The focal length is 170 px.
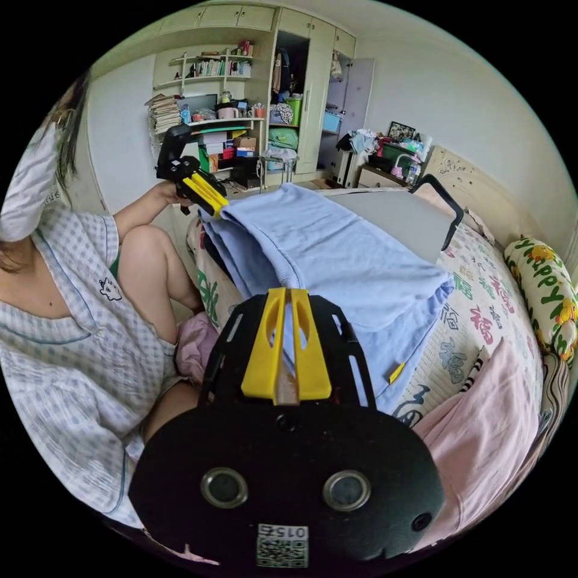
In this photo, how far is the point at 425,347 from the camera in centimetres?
27.5

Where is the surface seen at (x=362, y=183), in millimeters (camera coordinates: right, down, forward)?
(958, -1423, 1834)

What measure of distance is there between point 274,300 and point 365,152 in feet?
8.47

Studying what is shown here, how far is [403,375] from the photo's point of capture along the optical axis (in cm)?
23.2

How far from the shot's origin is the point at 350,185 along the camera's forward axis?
2.07 metres

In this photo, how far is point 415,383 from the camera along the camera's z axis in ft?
0.75

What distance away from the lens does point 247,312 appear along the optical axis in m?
0.10

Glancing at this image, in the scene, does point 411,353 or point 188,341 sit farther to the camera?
point 188,341

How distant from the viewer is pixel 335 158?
100.07 inches

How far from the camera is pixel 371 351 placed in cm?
25.3

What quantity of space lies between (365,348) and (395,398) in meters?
0.10

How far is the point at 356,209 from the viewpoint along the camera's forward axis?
60.2 centimetres

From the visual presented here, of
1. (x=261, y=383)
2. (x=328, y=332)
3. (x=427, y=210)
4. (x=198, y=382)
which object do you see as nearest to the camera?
(x=261, y=383)

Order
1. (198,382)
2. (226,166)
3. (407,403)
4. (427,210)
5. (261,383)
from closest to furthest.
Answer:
(261,383) → (407,403) → (198,382) → (427,210) → (226,166)

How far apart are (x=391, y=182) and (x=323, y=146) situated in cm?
169.0

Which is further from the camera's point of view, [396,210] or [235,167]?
[235,167]

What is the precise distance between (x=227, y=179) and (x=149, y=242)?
2.76m

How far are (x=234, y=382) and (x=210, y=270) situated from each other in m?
0.35

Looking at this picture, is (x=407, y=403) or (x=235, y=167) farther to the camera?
(x=235, y=167)

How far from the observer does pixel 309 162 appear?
2346 mm

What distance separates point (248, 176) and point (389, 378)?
8.615 feet

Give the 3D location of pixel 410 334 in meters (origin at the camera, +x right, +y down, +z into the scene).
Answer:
(0.239, 0.084, 0.279)

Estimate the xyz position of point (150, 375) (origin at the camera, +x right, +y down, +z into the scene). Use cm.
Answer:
(-30.4, 18.1, 26.7)
